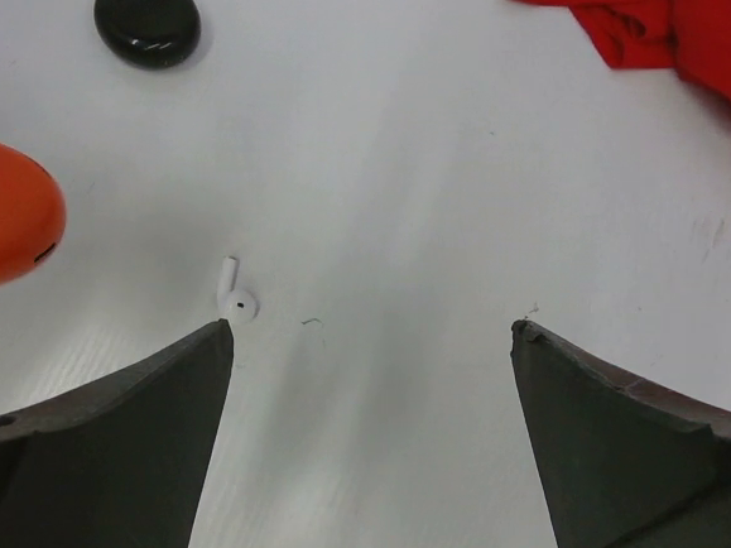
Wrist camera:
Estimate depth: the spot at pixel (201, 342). 12.3 centimeters.
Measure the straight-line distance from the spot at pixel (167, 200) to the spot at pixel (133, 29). 8.3 centimeters.
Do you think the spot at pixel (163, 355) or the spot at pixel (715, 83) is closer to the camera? The spot at pixel (163, 355).
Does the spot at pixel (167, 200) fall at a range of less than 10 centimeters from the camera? No.
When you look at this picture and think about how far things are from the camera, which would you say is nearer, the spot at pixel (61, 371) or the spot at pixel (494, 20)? The spot at pixel (61, 371).
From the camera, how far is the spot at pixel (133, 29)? 23.8 centimeters.
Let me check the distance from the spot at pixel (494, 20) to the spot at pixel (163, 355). 29.9 centimeters.
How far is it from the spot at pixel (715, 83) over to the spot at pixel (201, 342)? 36.0 centimeters.
